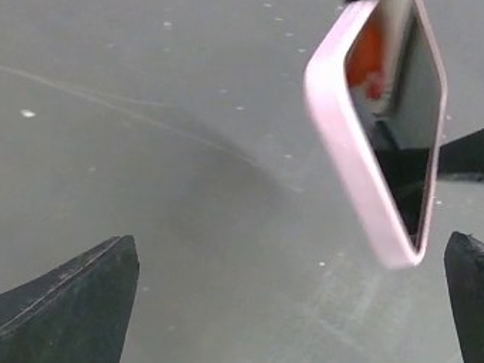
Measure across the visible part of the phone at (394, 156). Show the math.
Real size ≈ 8.8 cm
Edges: (351, 5), (423, 255)
Size in pixels = √((423 - 351)² + (255 - 5)²) = 260 px
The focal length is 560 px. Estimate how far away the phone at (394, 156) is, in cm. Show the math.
Distance = focal length × real size / size in pixels = 560 × 8.8 / 260 = 19.0 cm
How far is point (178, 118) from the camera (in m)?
0.373
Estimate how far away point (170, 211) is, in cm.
35.3
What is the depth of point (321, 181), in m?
0.397
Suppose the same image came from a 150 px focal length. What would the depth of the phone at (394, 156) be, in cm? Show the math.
Distance = focal length × real size / size in pixels = 150 × 8.8 / 260 = 5.1 cm
